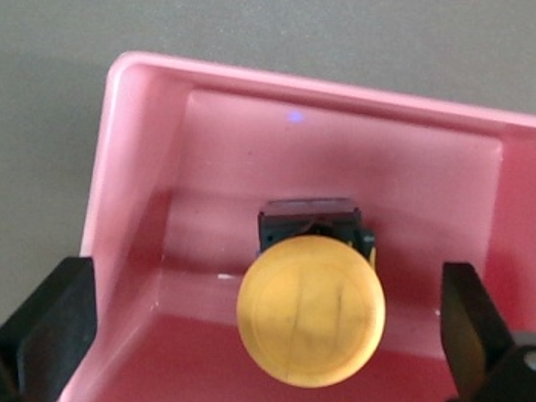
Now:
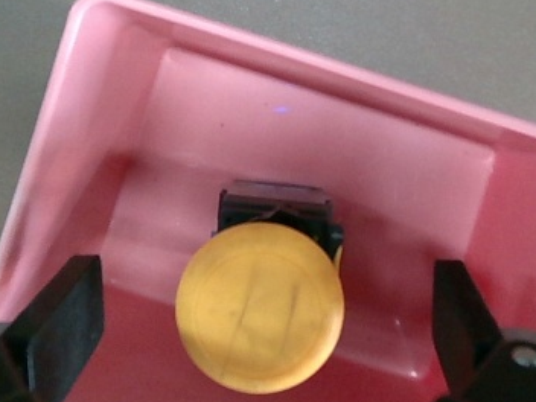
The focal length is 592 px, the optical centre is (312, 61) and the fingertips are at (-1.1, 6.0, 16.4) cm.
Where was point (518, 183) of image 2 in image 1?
[525, 168]
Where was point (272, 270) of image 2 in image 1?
[317, 277]
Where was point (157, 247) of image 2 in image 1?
[207, 272]
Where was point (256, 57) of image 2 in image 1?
[272, 89]
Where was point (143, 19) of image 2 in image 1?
[170, 72]
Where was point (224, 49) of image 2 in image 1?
[243, 86]
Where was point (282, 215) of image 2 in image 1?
[317, 227]
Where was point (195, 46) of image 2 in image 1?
[216, 86]
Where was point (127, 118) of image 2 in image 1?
[164, 159]
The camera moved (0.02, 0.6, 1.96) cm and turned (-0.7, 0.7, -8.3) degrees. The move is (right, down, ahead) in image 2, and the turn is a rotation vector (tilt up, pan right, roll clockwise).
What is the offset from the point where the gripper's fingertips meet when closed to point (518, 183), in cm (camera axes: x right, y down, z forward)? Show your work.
In image 1: (525, 168)
Lens distortion: small
Without the rotation = (525, 168) rotated by (0.7, -0.7, 8.3) degrees = (499, 189)
Parallax in x = 499 - 518 = -19 px
Pixels from centre = 499 - 312 = 187 px
Depth = (focal length · move right - pixels from centre · move ahead) / parallax = (592 · 0.02 - 187 · 1.96) / (-19) = (11.84 - 366.52) / (-19) = -354.68 / (-19) = 18.7 cm
Right of the camera = (x - centre x) · depth / focal length = (518 - 312) · 18.7 / 592 = 6.5 cm
Down from the camera = (y - centre y) · depth / focal length = (183 - 61) · 18.7 / 592 = 3.9 cm
Offset = (right, down, depth) - fingertips = (6.5, 3.9, 18.7) - (-1.1, 6.0, 16.4) = (7.6, -2.1, 2.3) cm
Would closing now pinch that exact spot? no
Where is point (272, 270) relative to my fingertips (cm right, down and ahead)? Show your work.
In image 1: (317, 277)
Lens distortion: small
Without the rotation = (317, 277) rotated by (0.7, -0.7, 8.3) degrees = (279, 267)
Parallax in x = 279 - 272 = 7 px, too small to triangulate
Estimated depth ≈ 13.2 cm
Right of the camera = (x - centre x) · depth / focal length = (272 - 312) · 13.2 / 592 = -0.9 cm
Down from the camera = (y - centre y) · depth / focal length = (270 - 61) · 13.2 / 592 = 4.7 cm
Offset = (right, down, depth) - fingertips = (-0.9, 4.7, 13.2) - (-1.1, 6.0, 16.4) = (0.2, -1.3, -3.2) cm
Would closing now pinch that exact spot? maybe
